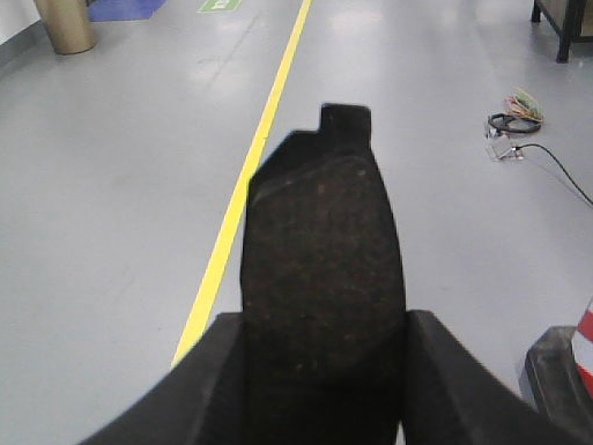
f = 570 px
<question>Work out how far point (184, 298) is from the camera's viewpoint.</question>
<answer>1.636 metres</answer>
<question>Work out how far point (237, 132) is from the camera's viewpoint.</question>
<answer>2.433 metres</answer>
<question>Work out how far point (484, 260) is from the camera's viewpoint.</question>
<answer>1.638 metres</answer>
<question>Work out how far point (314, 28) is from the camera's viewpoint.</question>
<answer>3.439 metres</answer>
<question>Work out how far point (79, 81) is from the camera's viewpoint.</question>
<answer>3.087 metres</answer>
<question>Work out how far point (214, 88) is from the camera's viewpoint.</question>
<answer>2.830 metres</answer>
